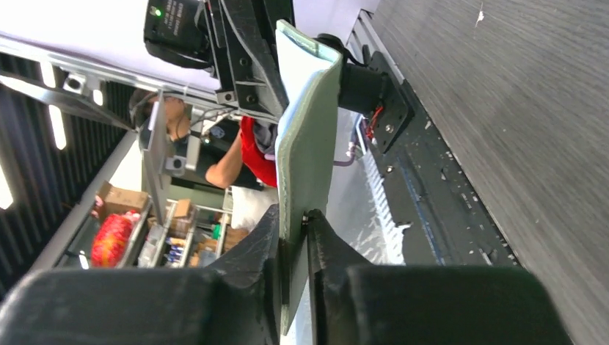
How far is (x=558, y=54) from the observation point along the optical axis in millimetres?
214

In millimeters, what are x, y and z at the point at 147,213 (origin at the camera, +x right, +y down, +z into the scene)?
(-1968, 510, 3934)

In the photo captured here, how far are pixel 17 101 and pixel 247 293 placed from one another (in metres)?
3.852

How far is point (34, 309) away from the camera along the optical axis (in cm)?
3.1

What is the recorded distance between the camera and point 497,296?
1.27 inches

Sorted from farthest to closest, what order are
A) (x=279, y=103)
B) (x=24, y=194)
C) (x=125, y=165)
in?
1. (x=125, y=165)
2. (x=24, y=194)
3. (x=279, y=103)

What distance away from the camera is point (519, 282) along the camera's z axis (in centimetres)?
3.3

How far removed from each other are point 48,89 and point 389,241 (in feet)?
2.494

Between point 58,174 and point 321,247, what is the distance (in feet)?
14.929

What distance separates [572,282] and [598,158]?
0.231ft

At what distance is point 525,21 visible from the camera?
0.248m

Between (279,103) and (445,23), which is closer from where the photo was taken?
(279,103)

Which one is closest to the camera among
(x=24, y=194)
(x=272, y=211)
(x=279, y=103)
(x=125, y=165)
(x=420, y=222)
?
(x=272, y=211)

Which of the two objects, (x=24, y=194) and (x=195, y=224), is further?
(x=195, y=224)

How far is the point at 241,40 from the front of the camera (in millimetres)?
228

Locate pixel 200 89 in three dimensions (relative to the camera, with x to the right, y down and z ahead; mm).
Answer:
(-249, -198, 760)

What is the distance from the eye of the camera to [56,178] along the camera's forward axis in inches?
142.14

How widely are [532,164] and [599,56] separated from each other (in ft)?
0.234

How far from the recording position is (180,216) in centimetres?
414.8

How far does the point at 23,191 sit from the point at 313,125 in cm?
418.0

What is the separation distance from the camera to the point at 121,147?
14.151ft

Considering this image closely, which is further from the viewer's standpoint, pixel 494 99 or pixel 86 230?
pixel 86 230

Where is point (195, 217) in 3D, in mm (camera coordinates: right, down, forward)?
(-1507, 625, 4370)
